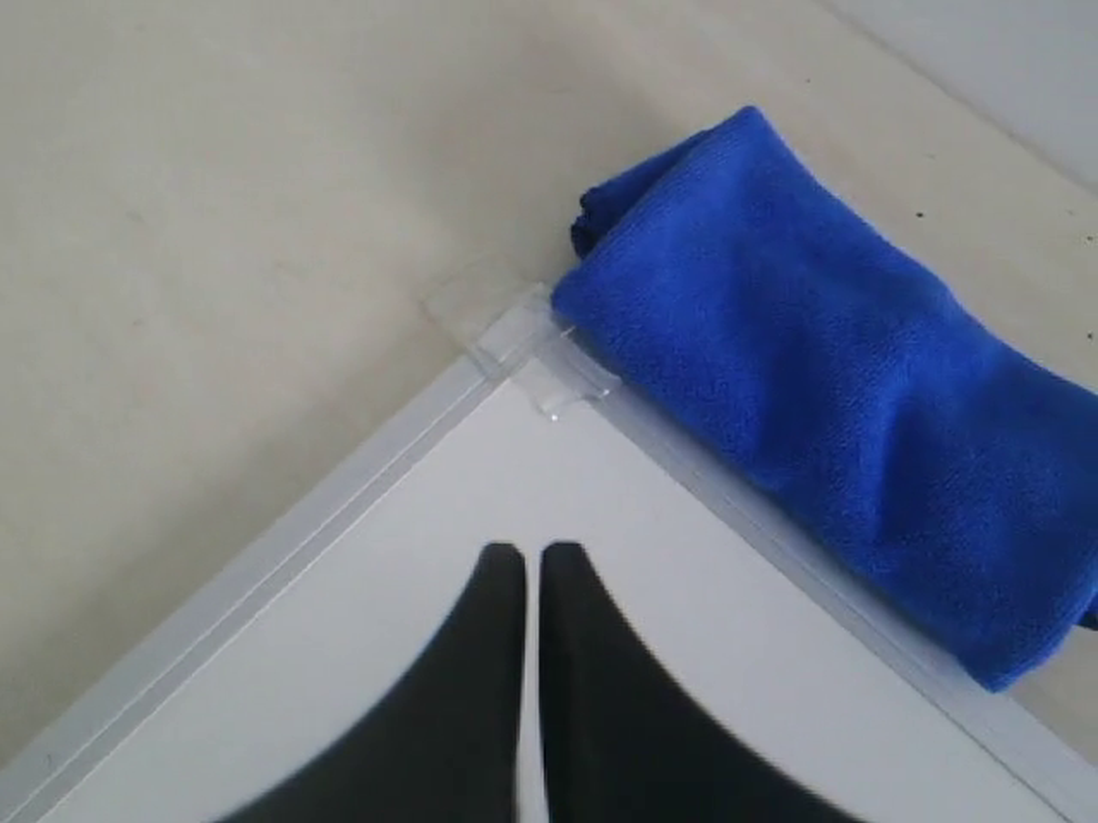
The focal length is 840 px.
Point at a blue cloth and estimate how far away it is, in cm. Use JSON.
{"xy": [932, 455], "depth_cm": 19.6}
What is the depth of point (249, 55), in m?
0.273
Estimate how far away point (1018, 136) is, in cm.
28.7
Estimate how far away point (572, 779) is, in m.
0.066
